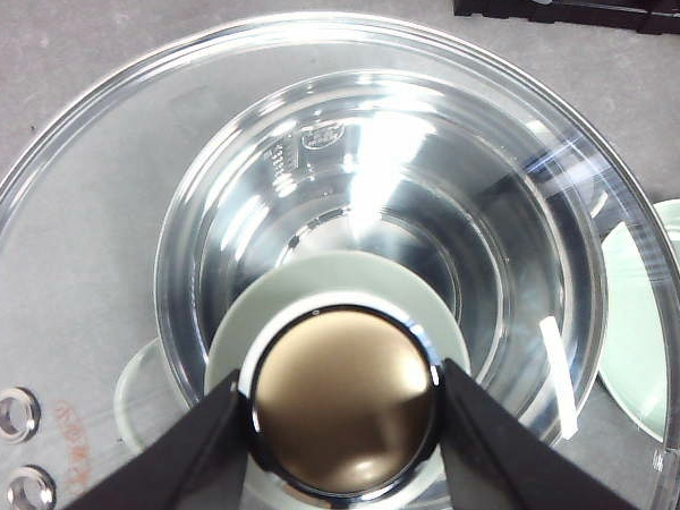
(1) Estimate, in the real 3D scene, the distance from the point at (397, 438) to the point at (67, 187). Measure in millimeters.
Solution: roughly 399 millimeters
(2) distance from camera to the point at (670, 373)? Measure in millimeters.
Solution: roughly 177 millimeters
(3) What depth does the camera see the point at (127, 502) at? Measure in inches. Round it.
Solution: roughly 3 inches
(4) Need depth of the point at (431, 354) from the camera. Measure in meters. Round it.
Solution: roughly 0.11 meters
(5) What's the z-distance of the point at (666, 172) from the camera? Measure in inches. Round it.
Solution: roughly 18 inches
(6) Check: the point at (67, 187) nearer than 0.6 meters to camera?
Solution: yes
